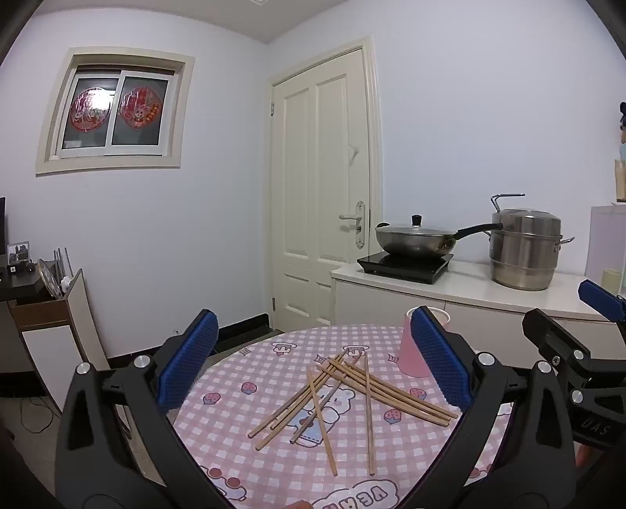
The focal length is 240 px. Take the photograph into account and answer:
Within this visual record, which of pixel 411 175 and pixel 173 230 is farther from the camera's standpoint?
pixel 173 230

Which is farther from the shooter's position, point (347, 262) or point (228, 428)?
point (347, 262)

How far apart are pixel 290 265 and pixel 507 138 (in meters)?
1.527

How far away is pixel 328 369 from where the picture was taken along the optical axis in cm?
38.8

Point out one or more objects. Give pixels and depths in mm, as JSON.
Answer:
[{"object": "door", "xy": [321, 188], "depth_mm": 1446}]

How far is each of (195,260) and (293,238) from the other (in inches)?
27.14

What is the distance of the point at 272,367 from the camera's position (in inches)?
15.67

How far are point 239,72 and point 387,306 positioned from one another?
1925mm

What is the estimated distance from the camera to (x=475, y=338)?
1.664ft

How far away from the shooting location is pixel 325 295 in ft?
4.964

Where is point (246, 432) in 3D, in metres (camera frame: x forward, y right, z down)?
(0.236, -0.090, 0.252)

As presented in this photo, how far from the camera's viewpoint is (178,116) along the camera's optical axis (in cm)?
125.8

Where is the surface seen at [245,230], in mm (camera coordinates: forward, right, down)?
(1739, -513, -81)

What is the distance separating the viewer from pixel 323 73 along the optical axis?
1.331 meters

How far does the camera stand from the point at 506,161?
0.752 meters

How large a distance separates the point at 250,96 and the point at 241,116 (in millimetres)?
210

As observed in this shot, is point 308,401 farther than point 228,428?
Yes

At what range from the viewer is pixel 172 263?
1.357m
